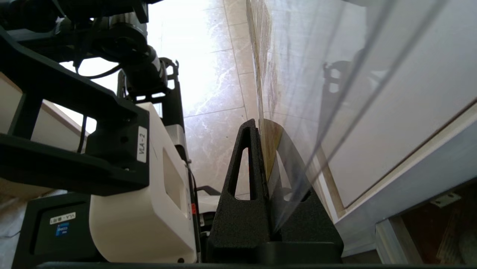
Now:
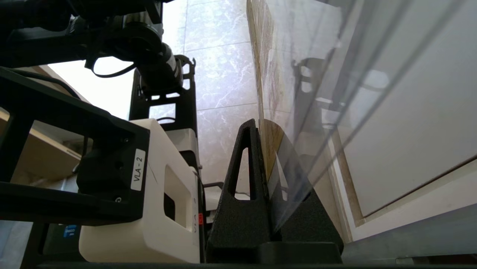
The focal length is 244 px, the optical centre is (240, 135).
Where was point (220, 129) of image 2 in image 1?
[202, 135]
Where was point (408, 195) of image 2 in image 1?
[383, 178]
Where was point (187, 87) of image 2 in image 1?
[172, 87]
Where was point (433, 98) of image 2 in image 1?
[395, 87]
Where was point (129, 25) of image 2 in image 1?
[116, 26]
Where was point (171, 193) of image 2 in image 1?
[167, 181]
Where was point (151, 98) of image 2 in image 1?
[136, 98]
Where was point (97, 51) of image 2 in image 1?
[84, 51]
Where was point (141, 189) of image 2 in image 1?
[146, 161]
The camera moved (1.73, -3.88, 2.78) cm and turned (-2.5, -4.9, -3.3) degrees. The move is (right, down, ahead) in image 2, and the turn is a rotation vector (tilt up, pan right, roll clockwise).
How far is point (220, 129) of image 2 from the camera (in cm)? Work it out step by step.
In image 1: (202, 135)
Lens distortion: small
Without the rotation = (202, 135) rotated by (2.5, 4.9, 3.3) degrees = (223, 123)
Parallax in y = 123 − 129 = -6 px, too small to triangulate
Depth by eye ≈ 154.6 cm
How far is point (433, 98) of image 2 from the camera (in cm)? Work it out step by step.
In image 1: (395, 87)
Lens distortion: small
Without the rotation = (395, 87) rotated by (2.5, 4.9, 3.3) degrees = (431, 83)
Parallax in y = 83 − 98 = -15 px
Pixels from centre = 83 − 135 = -52 px
Depth = (focal length × move down − pixels from centre × move ahead) ÷ parallax = (244 × (-3.88) − (-52) × 2.78) ÷ (-15) = (-946.72 − (-144.56)) ÷ (-15) = -802.16 ÷ (-15) = 53.5 cm
